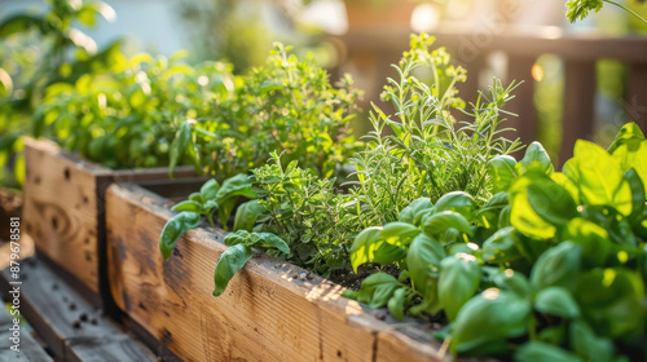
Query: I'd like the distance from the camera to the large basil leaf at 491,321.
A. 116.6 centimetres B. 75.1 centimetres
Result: B
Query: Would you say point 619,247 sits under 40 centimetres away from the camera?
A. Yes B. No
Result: B
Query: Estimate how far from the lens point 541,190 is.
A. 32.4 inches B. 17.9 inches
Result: A
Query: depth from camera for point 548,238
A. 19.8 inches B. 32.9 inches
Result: B
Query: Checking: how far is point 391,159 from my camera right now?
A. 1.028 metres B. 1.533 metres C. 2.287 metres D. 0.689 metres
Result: A
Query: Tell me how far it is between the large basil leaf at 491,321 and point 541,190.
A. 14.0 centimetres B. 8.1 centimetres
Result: A
